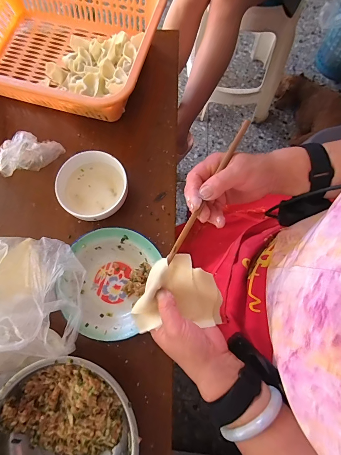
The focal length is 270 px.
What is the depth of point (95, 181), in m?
0.454
